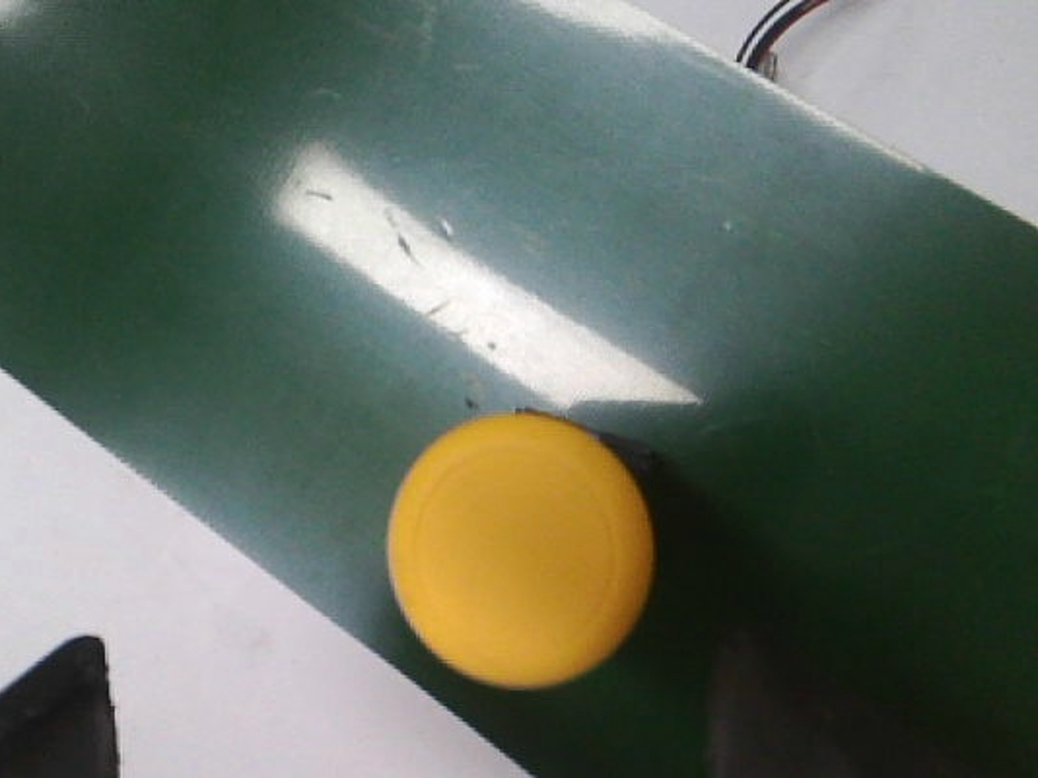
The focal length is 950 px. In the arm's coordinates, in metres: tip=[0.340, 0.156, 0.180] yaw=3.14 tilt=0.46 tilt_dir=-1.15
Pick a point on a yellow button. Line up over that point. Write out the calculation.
Yellow button: at (521, 533)
Going straight down, the gripper lands at: (457, 681)
Gap right in the picture ≈ 0.009 m
Gap up in the picture ≈ 0.020 m
Picture right, in the arm's axes = (cos(yaw), sin(yaw)) = (cos(3.14), sin(3.14)) = (-1.000, 0.002)
Picture up, in the arm's axes = (-sin(yaw), cos(yaw)) = (-0.002, -1.000)
Move = gap right * picture right + gap up * picture up = 0.009 * (-1.000, 0.002) + 0.020 * (-0.002, -1.000) = (-0.009, -0.020) m
New position = tip + move = (0.340, 0.156) + (-0.009, -0.020) = (0.331, 0.136) m
Distance to move = sqrt((-0.009)^2 + (-0.020)^2) = 0.022 m
Lined up before moving (within 0.02 m)? 0.022 >= 0.02, so no
